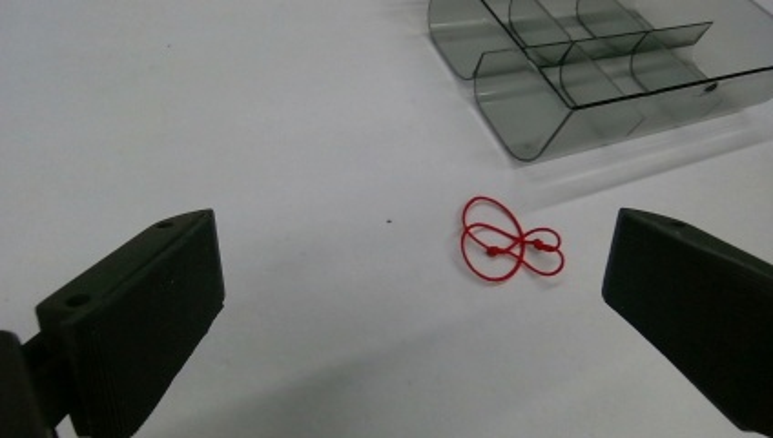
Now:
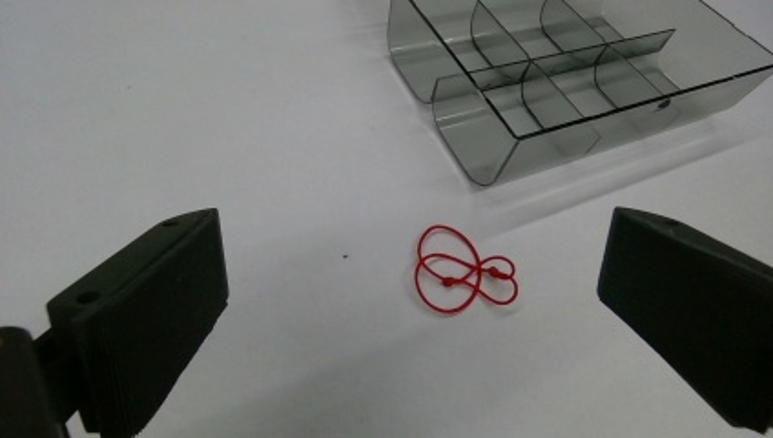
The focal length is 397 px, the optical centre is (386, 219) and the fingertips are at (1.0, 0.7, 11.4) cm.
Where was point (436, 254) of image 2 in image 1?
[480, 224]
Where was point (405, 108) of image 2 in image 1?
[444, 84]
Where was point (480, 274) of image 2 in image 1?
[523, 246]
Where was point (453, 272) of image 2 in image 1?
[497, 242]
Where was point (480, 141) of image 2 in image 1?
[523, 117]
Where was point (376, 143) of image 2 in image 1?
[417, 115]
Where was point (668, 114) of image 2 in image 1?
[711, 100]
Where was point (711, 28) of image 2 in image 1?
[751, 21]
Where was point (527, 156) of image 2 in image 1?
[571, 133]
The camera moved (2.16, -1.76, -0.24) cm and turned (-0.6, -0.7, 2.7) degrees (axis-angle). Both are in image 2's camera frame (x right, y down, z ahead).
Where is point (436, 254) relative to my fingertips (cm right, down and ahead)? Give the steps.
In image 1: (480, 224)
Lens distortion: small
Corrected for the turn = (480, 224) rotated by (0.6, 0.7, -2.7) degrees = (485, 215)
Disparity in x = 485 − 436 = 49 px
Pixels from centre = 485 − 386 = 99 px
Depth = (focal length × move right − pixels from centre × move ahead) / disparity = (397 × 2.16 − 99 × (-0.24)) / 49 = (857.52 − (-23.76)) / 49 = 881.28 / 49 = 18.0 cm
Right of the camera = (x − centre x) × depth / focal length = (436 − 386) × 18.0 / 397 = 2.3 cm
Down from the camera = (y − centre y) × depth / focal length = (254 − 219) × 18.0 / 397 = 1.6 cm
Offset = (right, down, depth) − fingertips = (2.3, 1.6, 18.0) − (1.0, 0.7, 11.4) = (1.3, 0.9, 6.6) cm
Is that point where the fingertips would close? no
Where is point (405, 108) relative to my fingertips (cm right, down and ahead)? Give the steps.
In image 1: (444, 84)
Lens distortion: small
Corrected for the turn = (444, 84) rotated by (0.6, 0.7, -2.7) degrees = (443, 76)
Disparity in x = 443 − 405 = 38 px
Pixels from centre = 443 − 386 = 57 px
Depth = (focal length × move right − pixels from centre × move ahead) / disparity = (397 × 2.16 − 57 × (-0.24)) / 38 = (857.52 − (-13.68)) / 38 = 871.2 / 38 = 22.9 cm
Right of the camera = (x − centre x) × depth / focal length = (405 − 386) × 22.9 / 397 = 1.1 cm
Down from the camera = (y − centre y) × depth / focal length = (108 − 219) × 22.9 / 397 = -6.4 cm
Offset = (right, down, depth) − fingertips = (1.1, -6.4, 22.9) − (1.0, 0.7, 11.4) = (0.1, -7.1, 11.5) cm
Is that point where the fingertips would close? no
